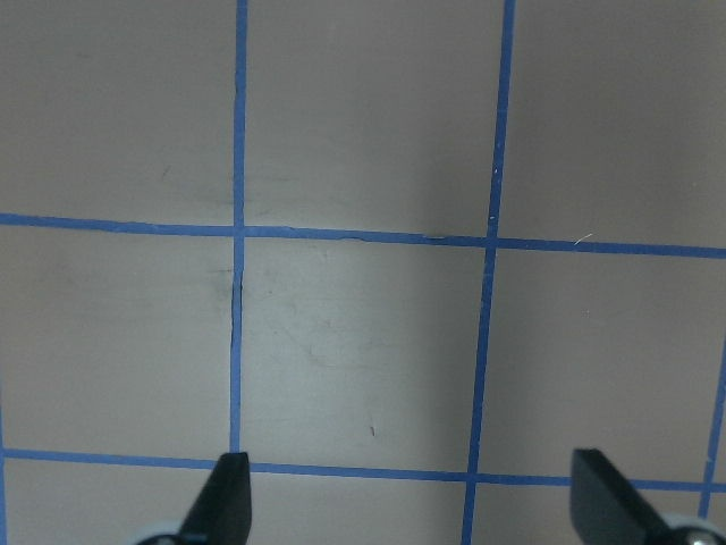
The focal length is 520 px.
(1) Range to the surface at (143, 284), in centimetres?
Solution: 50.6
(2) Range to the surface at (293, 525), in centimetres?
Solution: 53.9
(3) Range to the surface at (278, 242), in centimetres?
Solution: 50.0
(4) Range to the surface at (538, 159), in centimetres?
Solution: 48.8
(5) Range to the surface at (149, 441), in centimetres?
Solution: 52.7
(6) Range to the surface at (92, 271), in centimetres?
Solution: 50.5
